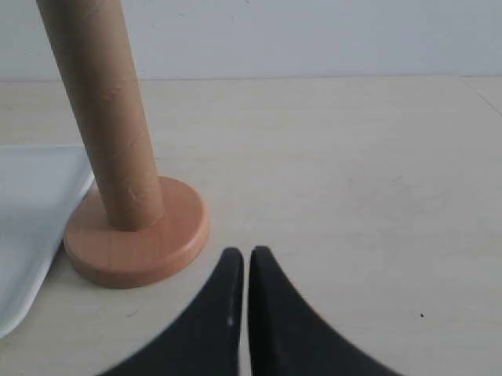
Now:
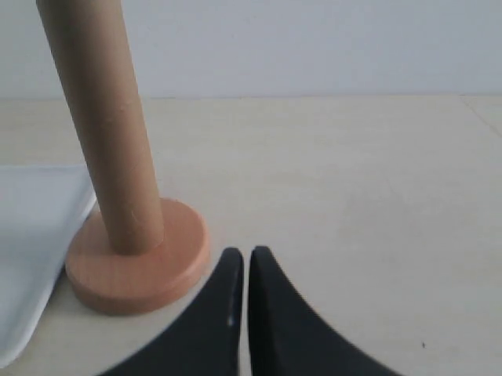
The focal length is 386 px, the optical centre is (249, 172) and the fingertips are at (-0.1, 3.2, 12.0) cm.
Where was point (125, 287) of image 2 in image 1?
[123, 262]
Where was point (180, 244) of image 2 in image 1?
[179, 220]
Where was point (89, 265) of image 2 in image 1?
[88, 241]
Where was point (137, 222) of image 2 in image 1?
[135, 199]
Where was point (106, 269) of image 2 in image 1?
[104, 244]
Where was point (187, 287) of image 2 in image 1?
[185, 260]
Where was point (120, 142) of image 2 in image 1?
[117, 120]
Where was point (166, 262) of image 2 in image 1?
[165, 238]
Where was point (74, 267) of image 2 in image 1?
[73, 243]
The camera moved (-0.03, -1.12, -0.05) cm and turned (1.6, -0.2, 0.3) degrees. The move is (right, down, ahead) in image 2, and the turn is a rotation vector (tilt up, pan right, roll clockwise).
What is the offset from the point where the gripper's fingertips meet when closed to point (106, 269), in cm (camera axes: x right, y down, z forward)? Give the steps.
In image 1: (104, 244)
Lens distortion: small, but the shift is too small to rely on once the turn is undone
Estimated depth ≈ 33.3 cm
Right of the camera = (x − centre x) × depth / focal length = (106 − 249) × 33.3 / 386 = -12.3 cm
Down from the camera = (y − centre y) × depth / focal length = (269 − 172) × 33.3 / 386 = 8.4 cm
Offset = (right, down, depth) − fingertips = (-12.3, 8.4, 33.3) − (-0.1, 3.2, 12.0) = (-12.2, 5.2, 21.3) cm
Between the fingers? no
